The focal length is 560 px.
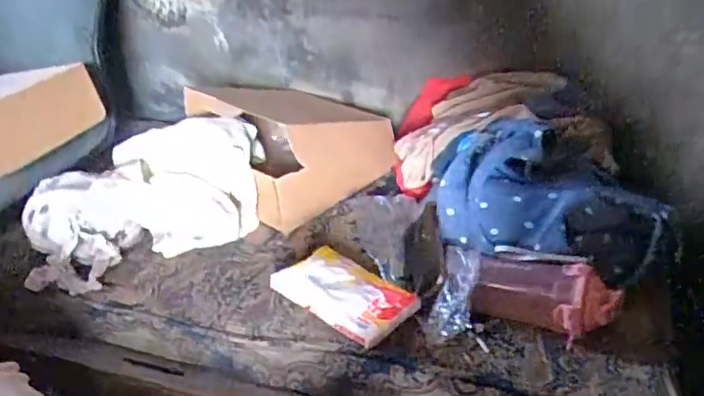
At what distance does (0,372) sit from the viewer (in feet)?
1.976

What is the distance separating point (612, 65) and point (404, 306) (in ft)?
1.256

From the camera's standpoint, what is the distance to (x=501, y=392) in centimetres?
60.3

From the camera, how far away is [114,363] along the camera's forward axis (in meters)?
0.754

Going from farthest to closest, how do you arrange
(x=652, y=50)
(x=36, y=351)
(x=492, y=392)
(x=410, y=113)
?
1. (x=410, y=113)
2. (x=36, y=351)
3. (x=652, y=50)
4. (x=492, y=392)

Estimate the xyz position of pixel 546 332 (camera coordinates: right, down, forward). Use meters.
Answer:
(0.220, 0.152, 0.630)

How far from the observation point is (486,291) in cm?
67.4

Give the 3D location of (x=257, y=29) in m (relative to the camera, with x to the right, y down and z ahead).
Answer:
(-0.157, -0.282, 0.951)

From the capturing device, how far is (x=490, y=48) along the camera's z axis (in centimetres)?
101.0

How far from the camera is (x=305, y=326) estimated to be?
69.9 centimetres

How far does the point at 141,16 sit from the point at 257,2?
252 mm

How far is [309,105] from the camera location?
1.049 m

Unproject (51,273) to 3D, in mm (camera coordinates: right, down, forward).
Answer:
(-413, 104, 791)

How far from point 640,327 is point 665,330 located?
2.9 centimetres

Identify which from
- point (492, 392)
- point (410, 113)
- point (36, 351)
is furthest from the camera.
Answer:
point (410, 113)

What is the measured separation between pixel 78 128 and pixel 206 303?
0.377 metres

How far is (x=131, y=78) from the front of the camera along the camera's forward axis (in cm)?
116.3

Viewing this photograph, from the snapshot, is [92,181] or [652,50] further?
[92,181]

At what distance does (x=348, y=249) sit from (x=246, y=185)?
181 mm

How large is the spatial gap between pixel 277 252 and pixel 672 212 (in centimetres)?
53.3

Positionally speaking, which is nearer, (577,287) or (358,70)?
(577,287)

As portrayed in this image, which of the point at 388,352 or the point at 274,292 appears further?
the point at 274,292

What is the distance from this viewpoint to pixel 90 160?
0.944 meters
